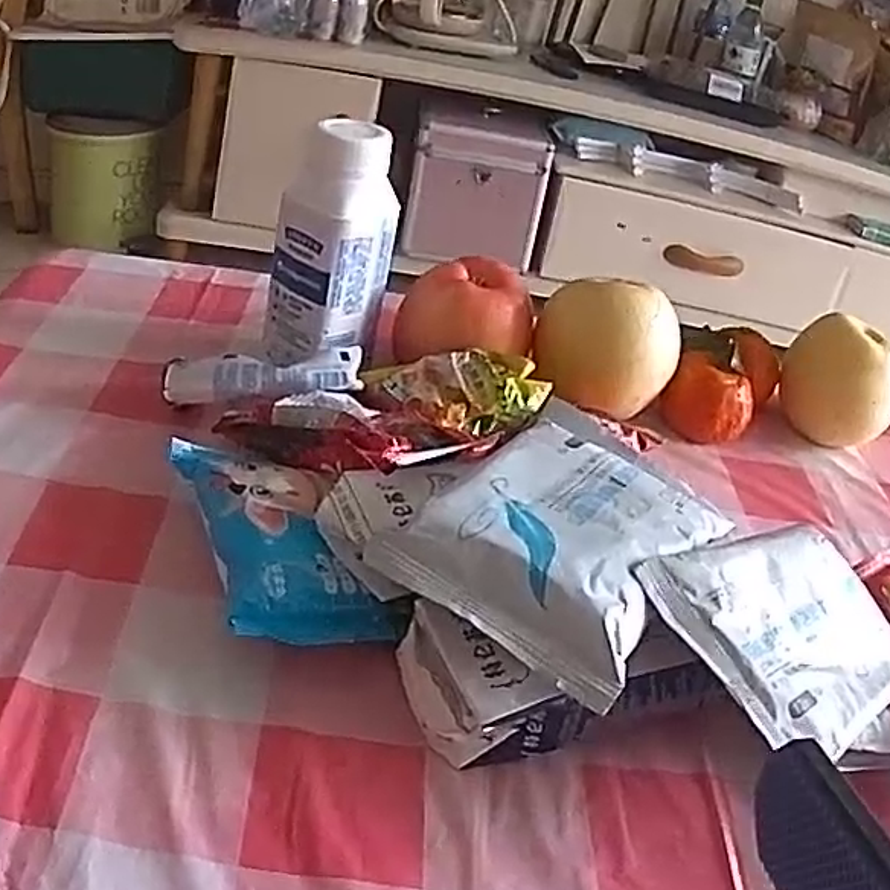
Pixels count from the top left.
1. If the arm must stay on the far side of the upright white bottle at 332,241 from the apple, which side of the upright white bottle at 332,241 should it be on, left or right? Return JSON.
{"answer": "left"}
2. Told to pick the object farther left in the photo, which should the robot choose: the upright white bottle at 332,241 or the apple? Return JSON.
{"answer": "the upright white bottle"}
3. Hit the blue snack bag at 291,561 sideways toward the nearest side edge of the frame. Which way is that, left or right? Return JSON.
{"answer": "left"}
